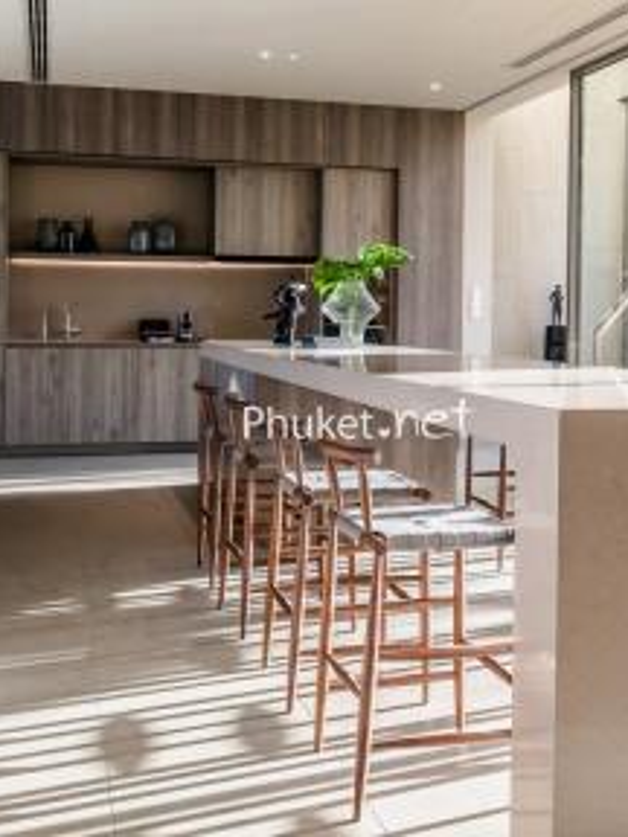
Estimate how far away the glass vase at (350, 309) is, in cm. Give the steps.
Endpoints: (330, 292), (364, 342)
Actual span ≈ 24.3 cm
Span in pixels = √((364 - 330)² + (342 - 292)²) = 60 px
Focal length ≈ 1210 px
Depth = focal length × actual span / span in pixels = 1210 × 24.3 / 60 = 490.1 cm
